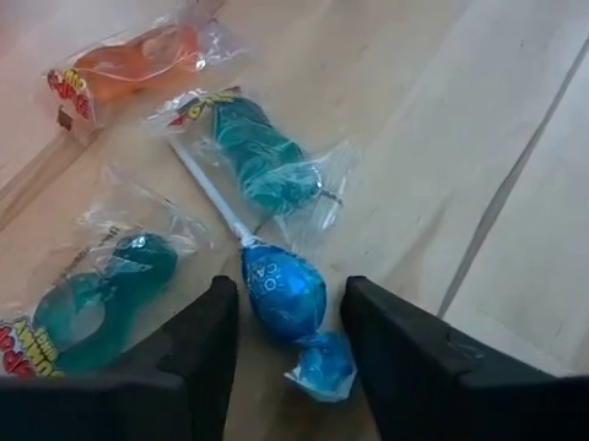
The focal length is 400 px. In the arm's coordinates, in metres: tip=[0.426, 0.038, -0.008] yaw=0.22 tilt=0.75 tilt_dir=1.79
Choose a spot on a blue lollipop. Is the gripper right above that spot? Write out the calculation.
Blue lollipop: at (282, 294)
Spot straight below the gripper: (294, 293)
Error right in the picture ≈ -0.004 m
Error up in the picture ≈ -0.004 m
Picture right, in the arm's axes = (cos(yaw), sin(yaw)) = (cos(0.22), sin(0.22)) = (0.976, 0.218)
Picture up, in the arm's axes = (-sin(yaw), cos(yaw)) = (-0.218, 0.976)
Move = error right · picture right + error up · picture up = -0.004 · (0.976, 0.218) + (-0.004) · (-0.218, 0.976) = (-0.003, -0.005) m
Target = tip + move = (0.426, 0.038) + (-0.003, -0.005) = (0.423, 0.033) m
Length of the move = √((-0.003)² + (-0.005)²) = 0.006 m
Lined up (within 0.02 m)? 0.006 < 0.02, so yes
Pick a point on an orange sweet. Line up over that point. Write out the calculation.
Orange sweet: at (127, 61)
Spot straight below the gripper: (294, 293)
Error right in the picture ≈ -0.056 m
Error up in the picture ≈ 0.082 m
Picture right, in the arm's axes = (cos(yaw), sin(yaw)) = (cos(0.22), sin(0.22)) = (0.976, 0.218)
Picture up, in the arm's axes = (-sin(yaw), cos(yaw)) = (-0.218, 0.976)
Move = error right · picture right + error up · picture up = -0.056 · (0.976, 0.218) + 0.082 · (-0.218, 0.976) = (-0.073, 0.068) m
Target = tip + move = (0.426, 0.038) + (-0.073, 0.068) = (0.353, 0.106) m
Length of the move = √((-0.073)² + 0.068²) = 0.100 m
Lined up already (within 0.02 m)? 0.100 ≥ 0.02, so no
